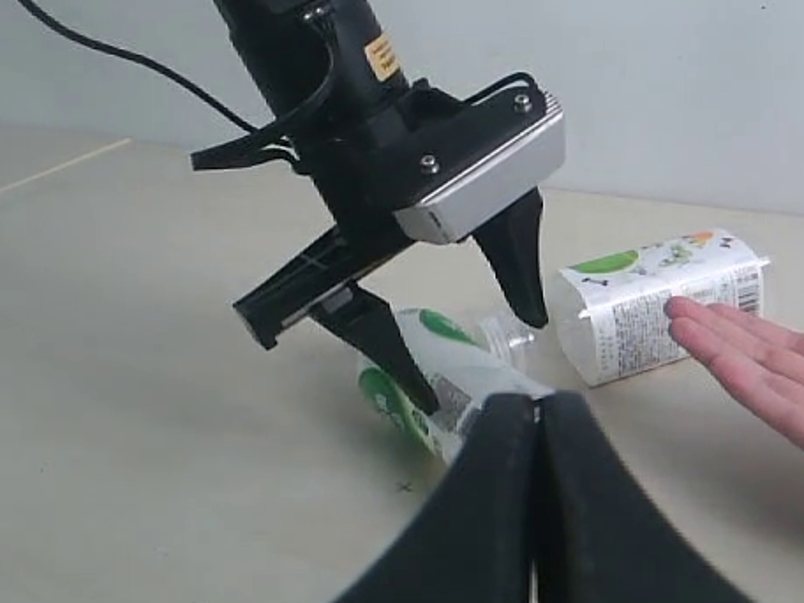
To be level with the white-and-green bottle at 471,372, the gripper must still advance 27.6 centimetres.
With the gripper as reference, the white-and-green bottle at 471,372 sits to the left.
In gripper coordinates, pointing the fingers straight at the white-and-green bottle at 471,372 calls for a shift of 2.8 centimetres to the left and 15.1 centimetres down.
